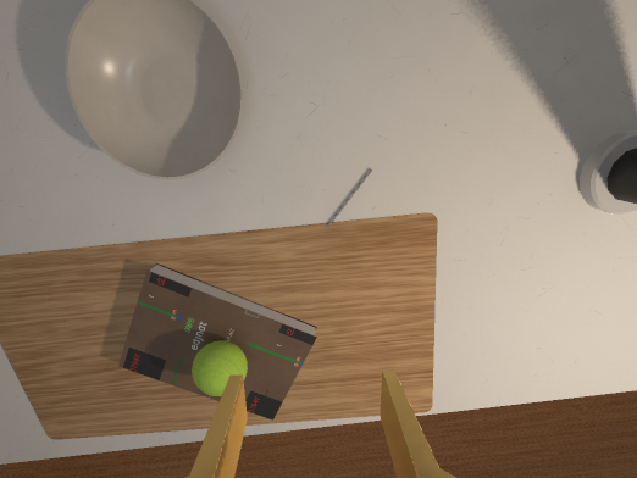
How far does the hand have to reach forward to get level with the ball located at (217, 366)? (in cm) 22.3
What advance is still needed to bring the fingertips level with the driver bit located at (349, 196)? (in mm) 297
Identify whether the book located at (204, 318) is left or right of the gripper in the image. left
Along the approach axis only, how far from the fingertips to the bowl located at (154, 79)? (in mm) 297
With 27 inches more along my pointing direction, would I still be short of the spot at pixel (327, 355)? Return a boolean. false
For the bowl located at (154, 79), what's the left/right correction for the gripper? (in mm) left 163
